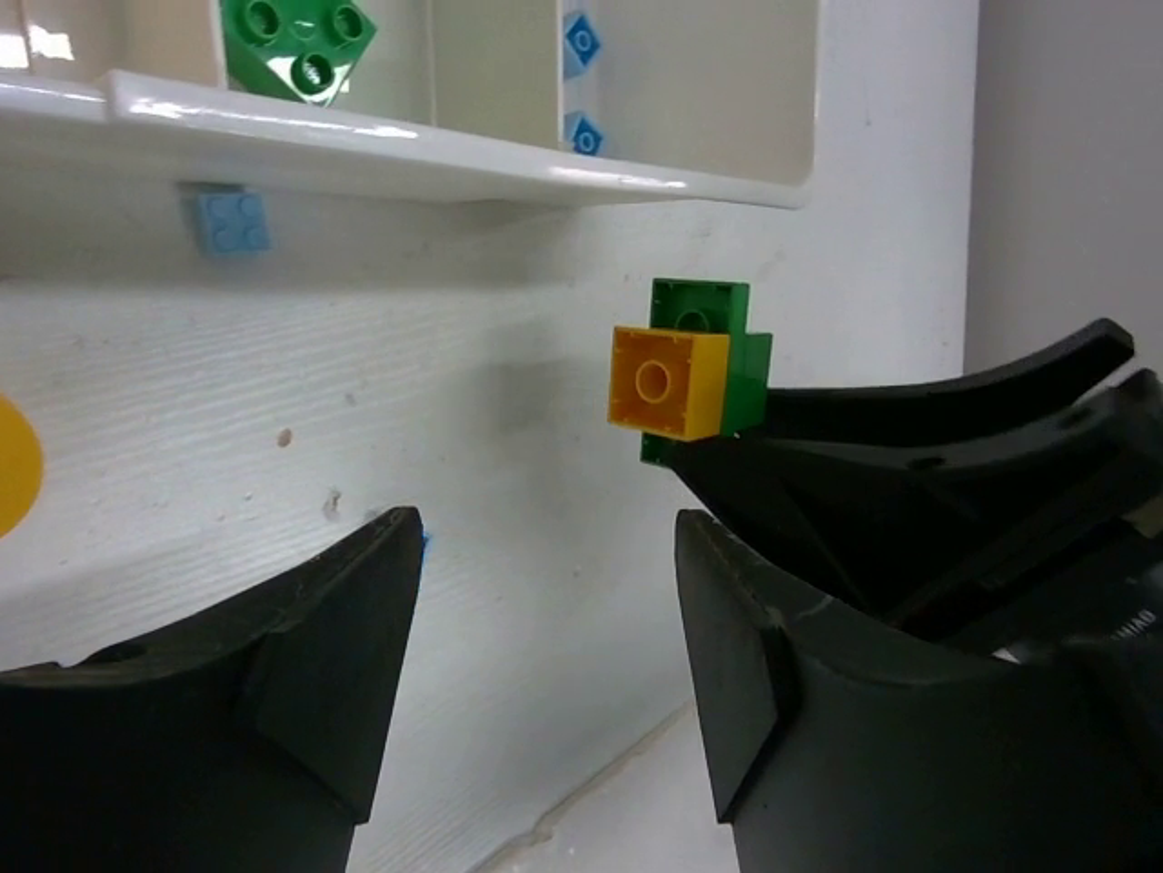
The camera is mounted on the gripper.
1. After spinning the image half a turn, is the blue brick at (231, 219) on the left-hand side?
No
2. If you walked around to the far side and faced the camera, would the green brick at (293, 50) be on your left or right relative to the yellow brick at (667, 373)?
Right
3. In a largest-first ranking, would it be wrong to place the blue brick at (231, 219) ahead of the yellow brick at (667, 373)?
Yes
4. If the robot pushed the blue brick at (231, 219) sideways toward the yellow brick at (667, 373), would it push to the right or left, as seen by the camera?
Right
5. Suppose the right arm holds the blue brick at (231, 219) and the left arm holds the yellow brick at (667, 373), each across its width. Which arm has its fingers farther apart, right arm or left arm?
Left arm
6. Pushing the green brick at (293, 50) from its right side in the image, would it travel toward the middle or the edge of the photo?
The edge
